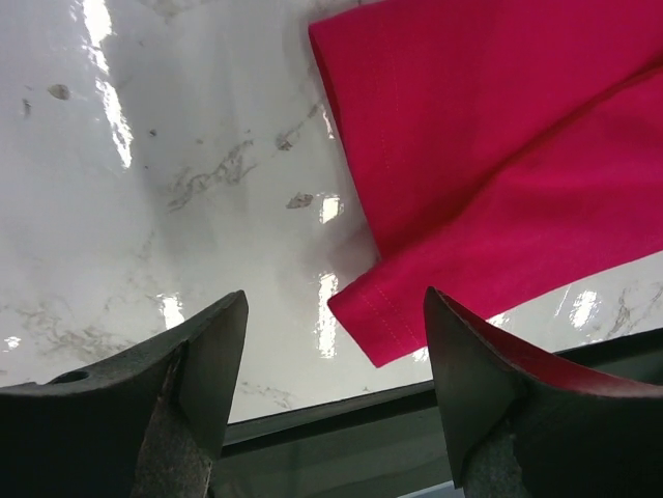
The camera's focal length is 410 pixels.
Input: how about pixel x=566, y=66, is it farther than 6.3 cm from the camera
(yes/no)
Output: yes
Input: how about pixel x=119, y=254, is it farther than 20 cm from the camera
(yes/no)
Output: no
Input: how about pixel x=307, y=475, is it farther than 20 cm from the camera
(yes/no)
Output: yes
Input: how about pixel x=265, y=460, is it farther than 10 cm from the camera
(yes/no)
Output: yes
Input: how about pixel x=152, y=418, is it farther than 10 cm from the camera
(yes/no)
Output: no
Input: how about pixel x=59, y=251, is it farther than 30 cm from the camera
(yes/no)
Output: no
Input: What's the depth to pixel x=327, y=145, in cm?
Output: 15.5 cm
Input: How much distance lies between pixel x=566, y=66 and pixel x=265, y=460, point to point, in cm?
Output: 26.5 cm
